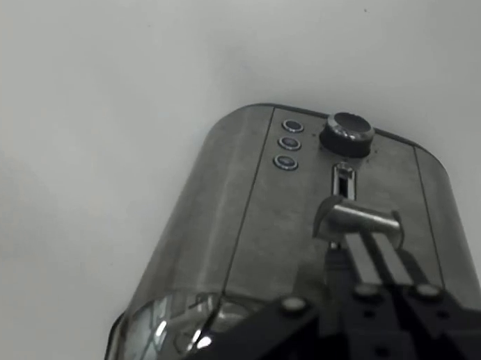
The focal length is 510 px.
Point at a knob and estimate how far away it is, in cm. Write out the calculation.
Location: (348, 133)
Endpoints: (324, 129), (371, 141)
Size in pixels = sqrt((371 - 324)^2 + (141 - 129)^2) = 49 px
Physical size: about 2.6 cm
Depth = focal length * physical size / size in pixels = 510 * 2.6 / 49 = 27.1 cm
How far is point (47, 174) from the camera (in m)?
0.359
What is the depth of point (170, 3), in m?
0.293
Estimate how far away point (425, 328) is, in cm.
11.6
